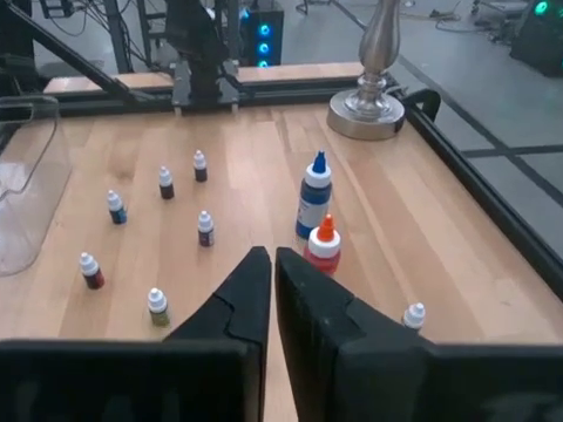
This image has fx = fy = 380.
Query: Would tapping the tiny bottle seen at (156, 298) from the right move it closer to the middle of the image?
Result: no
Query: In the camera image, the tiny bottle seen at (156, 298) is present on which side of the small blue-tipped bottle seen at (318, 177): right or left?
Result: left
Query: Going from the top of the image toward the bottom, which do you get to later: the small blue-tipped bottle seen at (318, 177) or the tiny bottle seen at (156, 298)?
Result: the tiny bottle
